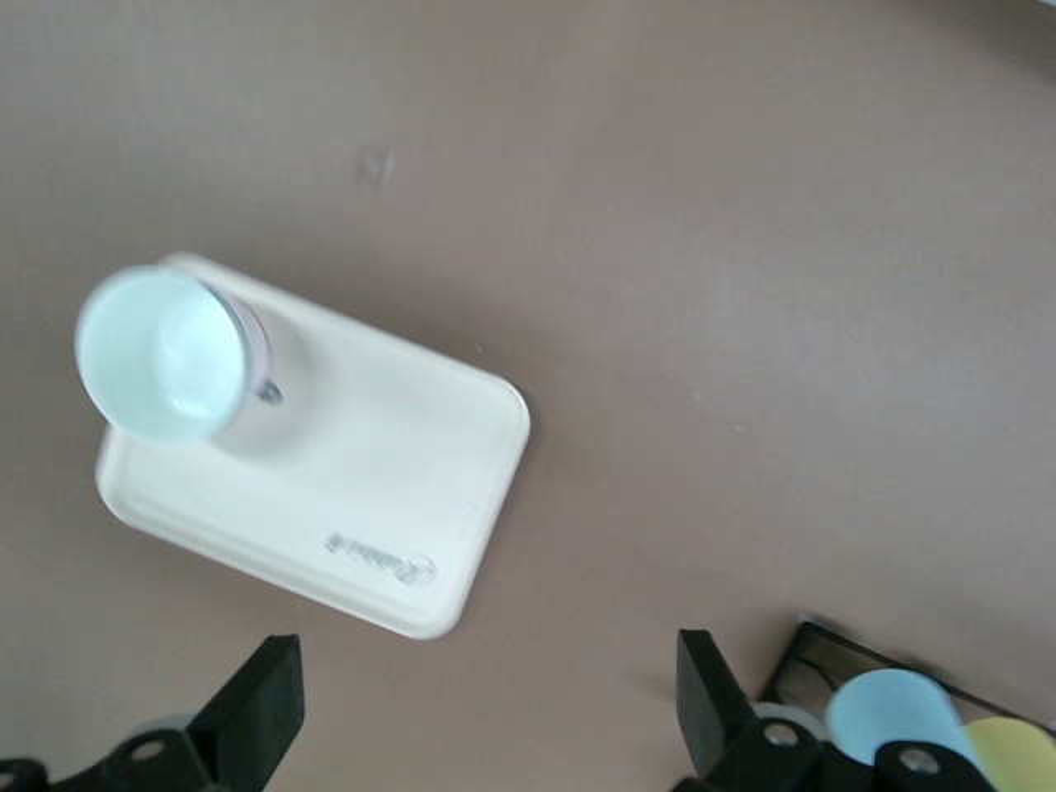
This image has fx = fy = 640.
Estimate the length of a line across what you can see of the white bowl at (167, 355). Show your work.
True span: about 12.5 cm
Edge pixels: (83, 308), (242, 404)
Span in the image = sqrt((242 - 83)^2 + (404 - 308)^2) = 186 px
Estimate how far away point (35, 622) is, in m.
0.544
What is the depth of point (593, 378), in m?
0.475
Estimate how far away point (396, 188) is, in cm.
46.4
